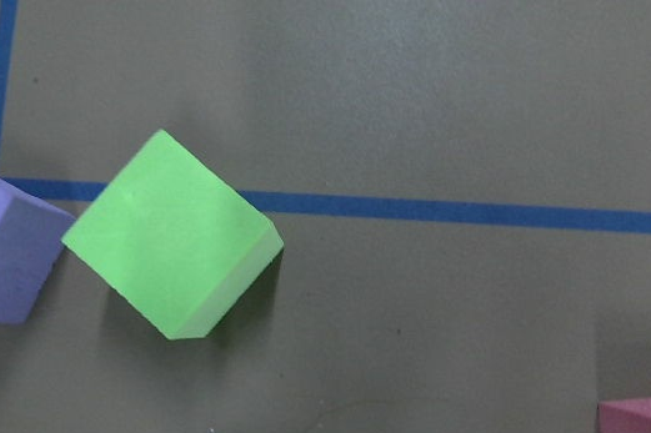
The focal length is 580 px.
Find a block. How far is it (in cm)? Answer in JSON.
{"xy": [168, 233], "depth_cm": 22.3}
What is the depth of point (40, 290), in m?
0.290
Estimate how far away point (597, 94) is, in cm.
26.8
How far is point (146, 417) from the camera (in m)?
0.282
